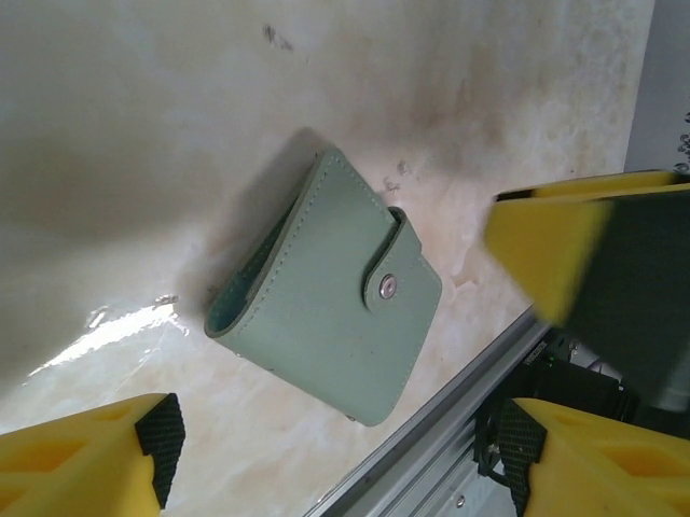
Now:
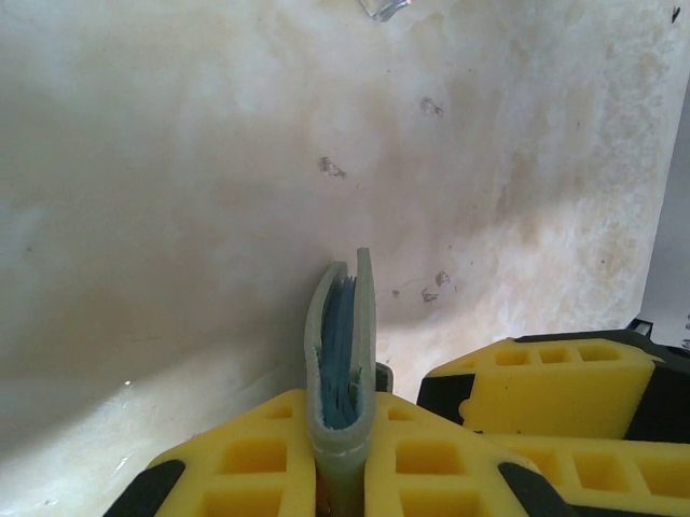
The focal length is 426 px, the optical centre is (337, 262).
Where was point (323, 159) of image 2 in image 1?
[268, 29]
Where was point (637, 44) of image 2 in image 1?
out of view
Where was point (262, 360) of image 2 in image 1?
[224, 230]
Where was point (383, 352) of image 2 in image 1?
hidden
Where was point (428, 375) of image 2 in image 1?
moved
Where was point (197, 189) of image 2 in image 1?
[139, 45]
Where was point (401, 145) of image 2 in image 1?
[350, 23]
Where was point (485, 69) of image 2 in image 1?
out of view
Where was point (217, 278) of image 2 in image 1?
[169, 141]
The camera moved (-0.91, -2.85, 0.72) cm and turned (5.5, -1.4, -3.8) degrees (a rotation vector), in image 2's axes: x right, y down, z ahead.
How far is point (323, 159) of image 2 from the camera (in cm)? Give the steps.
In image 1: (268, 29)
Lens distortion: small
With the camera's turn undone = (268, 29) rotated by (-5.5, 1.4, 3.8) degrees = (295, 77)
Shift in y = 77 - 159 = -82 px
Pixels from centre = 77 - 262 = -185 px
Depth = (focal length × move down - pixels from centre × move ahead) / shift = (426 × (-2.85) - (-185) × 0.72) / (-82) = (-1214.1 - (-133.2)) / (-82) = -1080.9 / (-82) = 13.2 cm
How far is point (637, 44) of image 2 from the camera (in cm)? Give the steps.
In image 1: out of view, so can't triangulate
Depth by eye ≈ 29.8 cm
